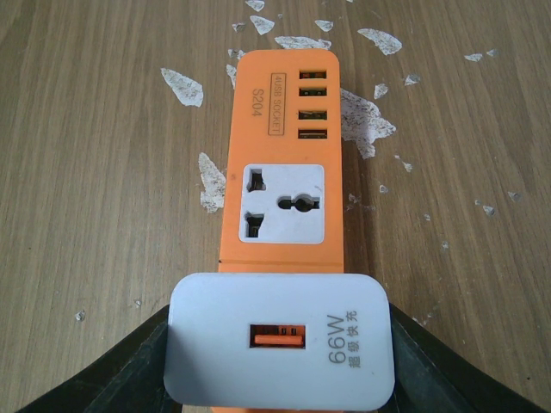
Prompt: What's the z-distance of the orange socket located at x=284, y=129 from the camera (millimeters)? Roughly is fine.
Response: 147 mm.

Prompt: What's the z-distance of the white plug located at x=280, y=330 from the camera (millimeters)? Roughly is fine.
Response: 76 mm.

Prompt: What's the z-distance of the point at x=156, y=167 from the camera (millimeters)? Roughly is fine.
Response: 181 mm.

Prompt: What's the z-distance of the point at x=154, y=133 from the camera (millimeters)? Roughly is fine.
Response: 187 mm.

